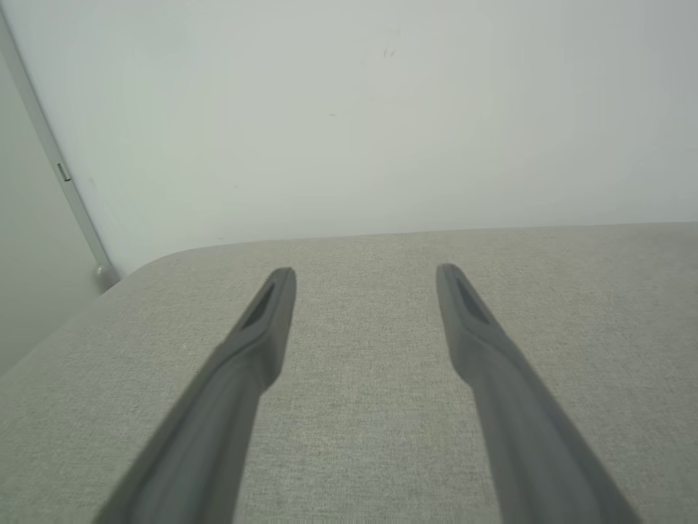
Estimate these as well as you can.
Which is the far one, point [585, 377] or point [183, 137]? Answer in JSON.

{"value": "point [183, 137]"}

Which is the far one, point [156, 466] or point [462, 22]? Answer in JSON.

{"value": "point [462, 22]"}

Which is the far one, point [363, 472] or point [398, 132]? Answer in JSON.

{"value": "point [398, 132]"}

